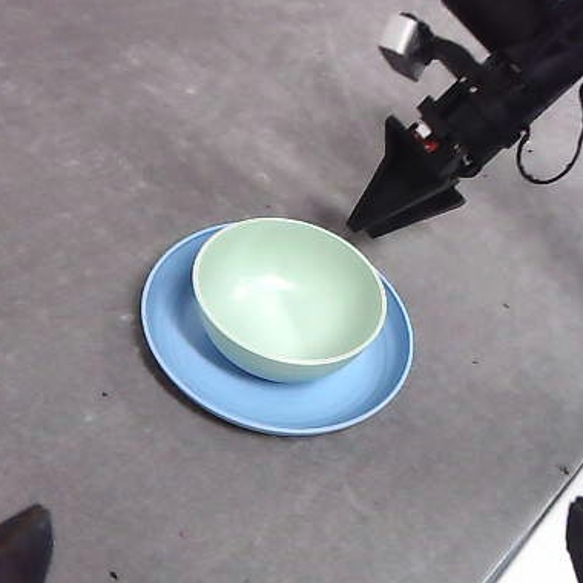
Advance the TCP 300 millimeters along its approach direction: would it remain short of the green bowl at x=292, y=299?

Yes.

What is the forward (approach-axis) distance from the jaw tips to the blue plate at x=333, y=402?

340 millimeters.

For the blue plate, what's the left/right correction for the gripper?

Right: 14 millimeters.

